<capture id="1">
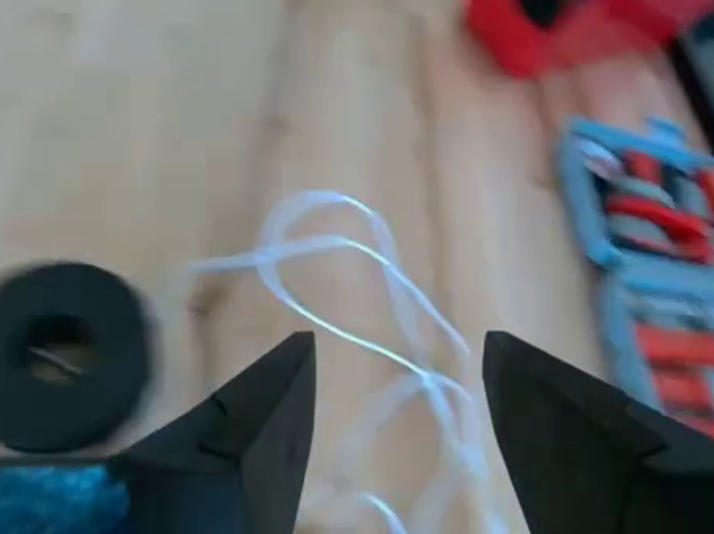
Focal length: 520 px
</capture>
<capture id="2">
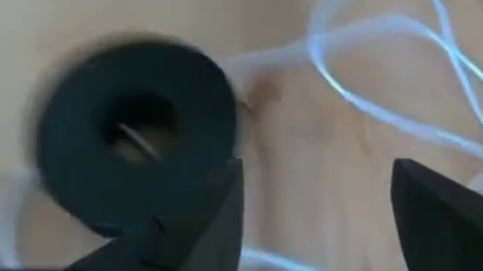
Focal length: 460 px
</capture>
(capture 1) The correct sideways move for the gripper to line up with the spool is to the left.
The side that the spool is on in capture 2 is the left.
